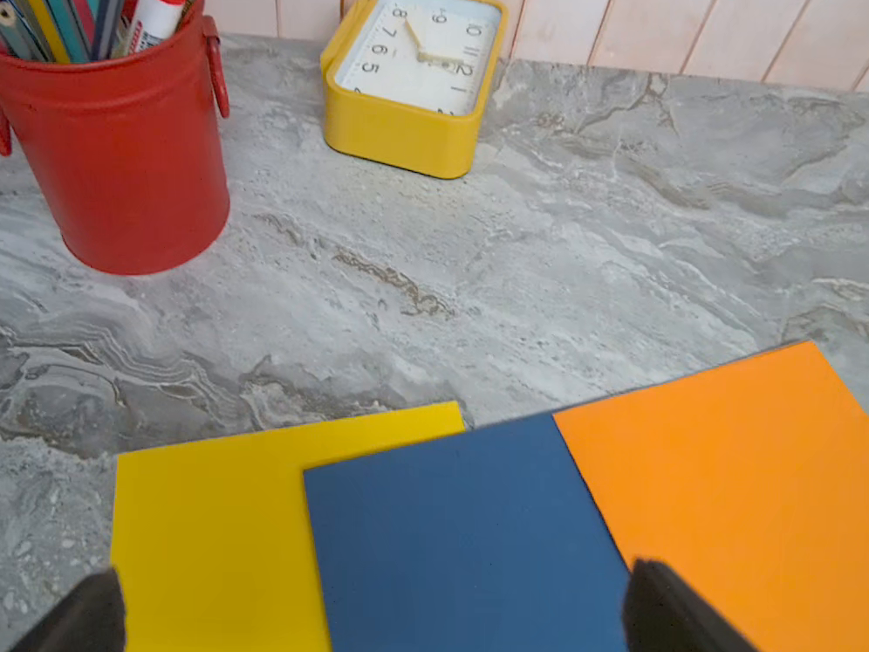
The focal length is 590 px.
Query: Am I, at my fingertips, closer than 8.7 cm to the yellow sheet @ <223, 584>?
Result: Nope.
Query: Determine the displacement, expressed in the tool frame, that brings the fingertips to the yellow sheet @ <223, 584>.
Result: Left 5.6 cm, down 11.0 cm, forward 8.0 cm.
